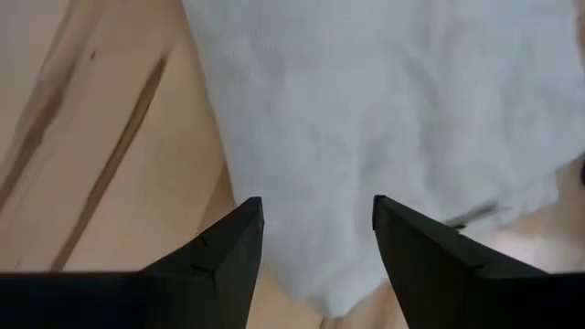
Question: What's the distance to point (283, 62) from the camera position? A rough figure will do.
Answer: The camera is 15cm from point (283, 62).

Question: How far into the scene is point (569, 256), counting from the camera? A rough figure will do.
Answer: 27cm from the camera.

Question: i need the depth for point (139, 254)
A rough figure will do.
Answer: Depth: 15cm.

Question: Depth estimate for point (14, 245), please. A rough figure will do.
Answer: That's 13cm.

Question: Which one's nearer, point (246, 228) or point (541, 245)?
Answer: Looks like point (246, 228).

